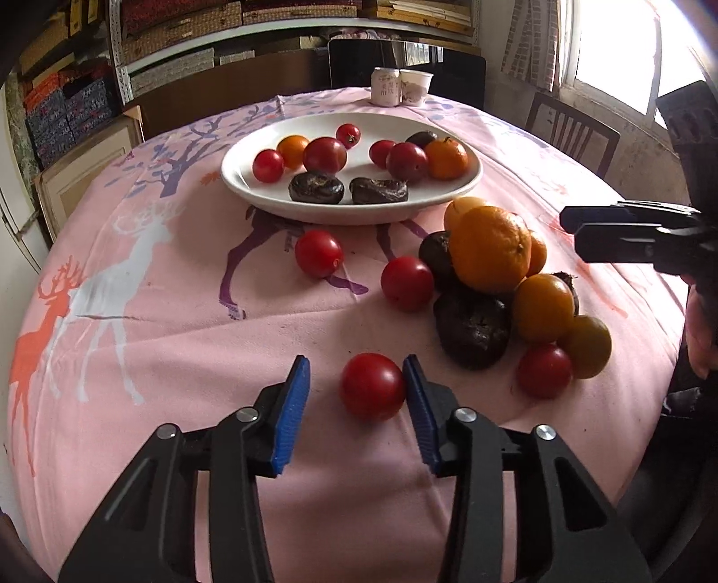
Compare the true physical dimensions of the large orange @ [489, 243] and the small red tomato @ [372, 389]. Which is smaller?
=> The small red tomato.
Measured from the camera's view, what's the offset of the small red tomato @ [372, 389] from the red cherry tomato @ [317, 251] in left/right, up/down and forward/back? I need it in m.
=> Right 0.029 meters, then down 0.062 meters, then back 0.058 meters.
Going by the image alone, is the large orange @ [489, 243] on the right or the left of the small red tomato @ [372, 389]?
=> Right.
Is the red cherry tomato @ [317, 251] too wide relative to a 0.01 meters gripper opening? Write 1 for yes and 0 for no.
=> 1
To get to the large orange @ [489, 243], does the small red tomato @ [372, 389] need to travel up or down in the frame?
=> Up.
